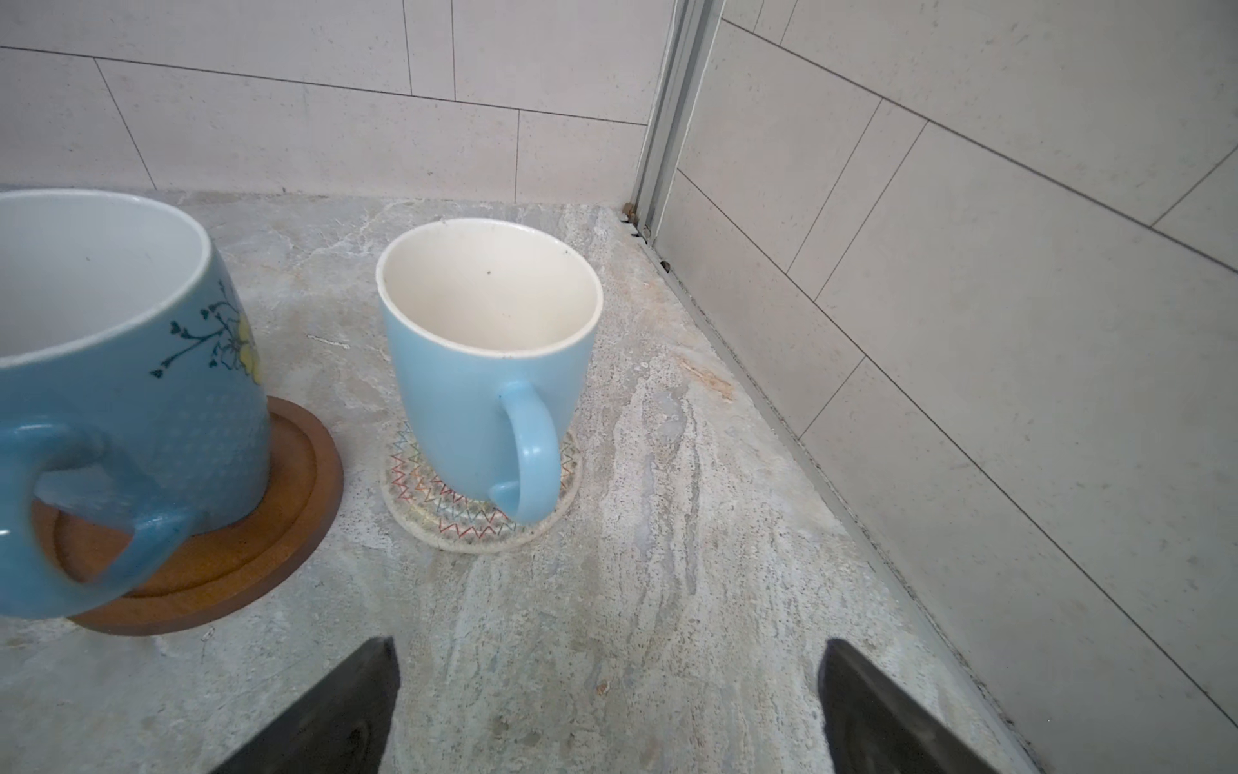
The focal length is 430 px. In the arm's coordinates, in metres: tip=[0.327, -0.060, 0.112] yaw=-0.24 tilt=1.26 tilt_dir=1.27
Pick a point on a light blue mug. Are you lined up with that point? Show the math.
Light blue mug: pixel (489, 355)
Spot straight below the gripper: (545, 761)
Error right in the image ≈ -0.035 m
Error up in the image ≈ 0.080 m
Image right, in the arm's axes = (cos(yaw), sin(yaw)) = (cos(-0.24), sin(-0.24)) = (0.971, -0.238)
Image up, in the arm's axes = (-sin(yaw), cos(yaw)) = (0.238, 0.971)
Move = error right · image right + error up · image up = -0.035 · (0.971, -0.238) + 0.080 · (0.238, 0.971) = (-0.015, 0.086) m
Goal = tip + move = (0.327, -0.060) + (-0.015, 0.086) = (0.312, 0.026) m
Length of the move = √((-0.015)² + 0.086²) = 0.087 m
Lined up (within 0.02 m)? 0.087 ≥ 0.02, so no
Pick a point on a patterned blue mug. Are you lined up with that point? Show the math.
Patterned blue mug: pixel (134, 402)
Spot straight below the gripper: (545, 761)
Error right in the image ≈ -0.130 m
Error up in the image ≈ 0.061 m
Image right, in the arm's axes = (cos(yaw), sin(yaw)) = (cos(-0.24), sin(-0.24)) = (0.971, -0.238)
Image up, in the arm's axes = (-sin(yaw), cos(yaw)) = (0.238, 0.971)
Move = error right · image right + error up · image up = -0.130 · (0.971, -0.238) + 0.061 · (0.238, 0.971) = (-0.112, 0.090) m
Goal = tip + move = (0.327, -0.060) + (-0.112, 0.090) = (0.215, 0.030) m
Length of the move = √((-0.112)² + 0.090²) = 0.144 m
Lined up (within 0.02 m)? 0.144 ≥ 0.02, so no
